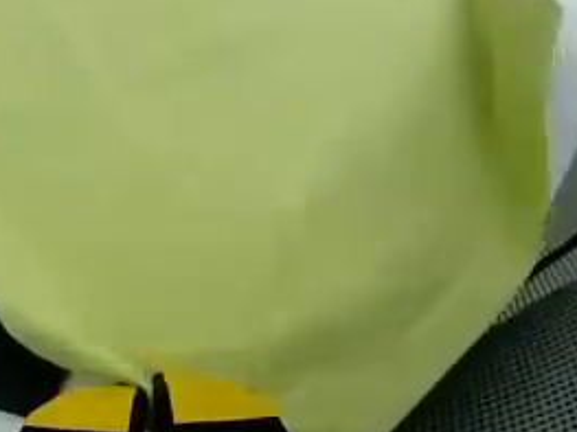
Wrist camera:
> Distance, the spot at pixel column 178, row 246 to the spot at pixel column 185, row 196? (Unit: centimeters) Answer in a sentence.
That's roughly 1.6 centimetres.
> The spot at pixel column 360, row 86 vs the spot at pixel column 479, row 31, which is nearer the lens? Answer in a sentence.
The spot at pixel column 360, row 86 is nearer.
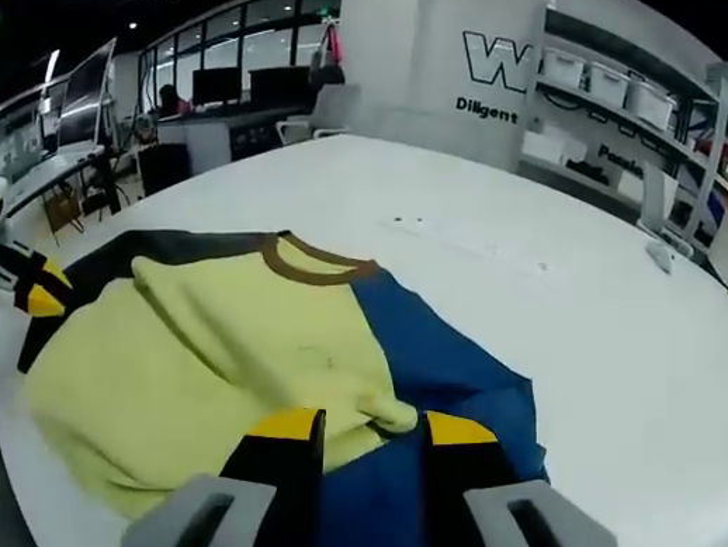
> Distance, the spot at pixel column 204, row 249 to the spot at pixel column 219, row 220? (Unit: centimeters) Answer in a sentence.
That's roughly 9.1 centimetres.
> The spot at pixel column 286, row 297 vs the spot at pixel column 211, row 132, which is nearer the lens? Answer in a sentence.
The spot at pixel column 286, row 297 is nearer.
